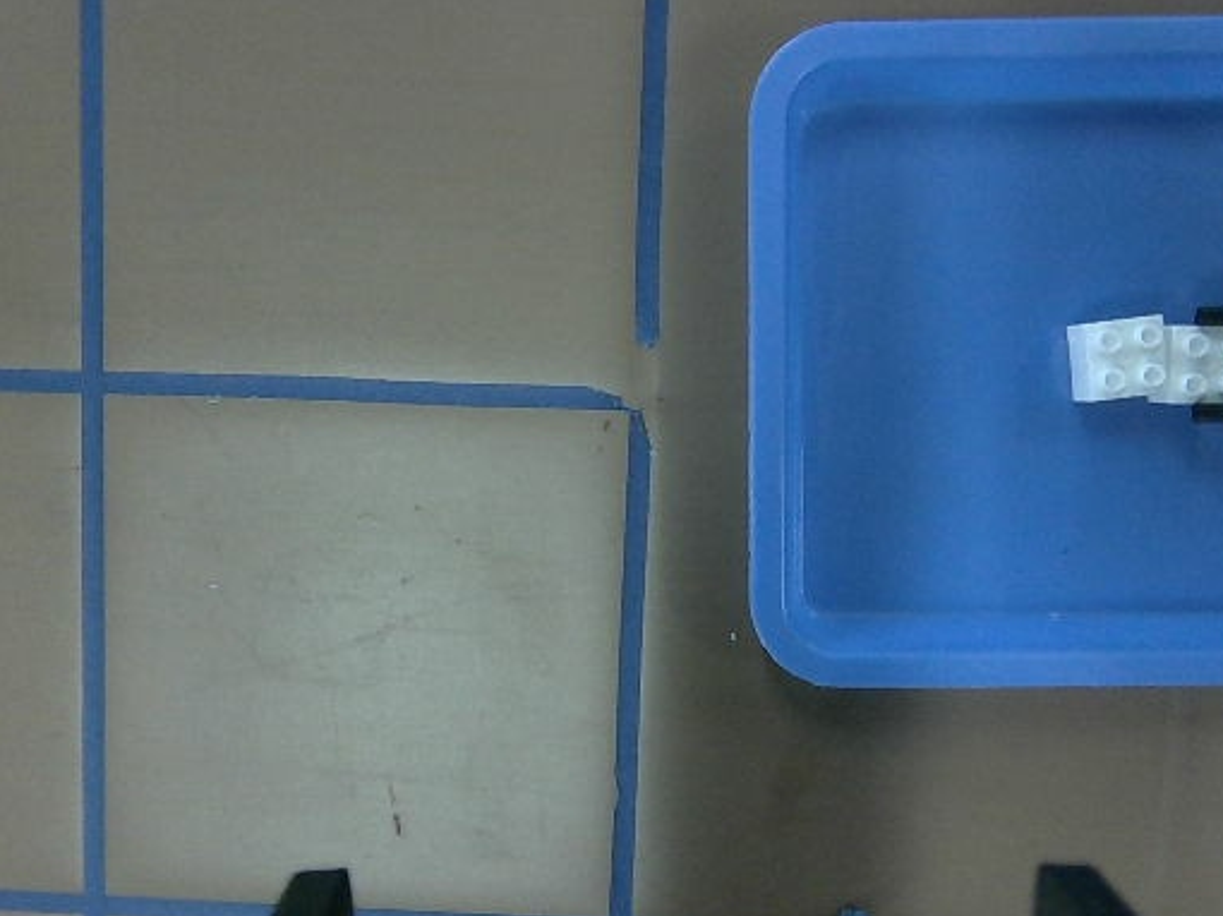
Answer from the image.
Input: Would the blue tray near (972, 188) sit on the left once the photo is rotated through 180 degrees?
Output: yes
Input: Sharing only one half of the picture, left or right, which half would mostly leave out the white block near (1121, 353)?
Output: left
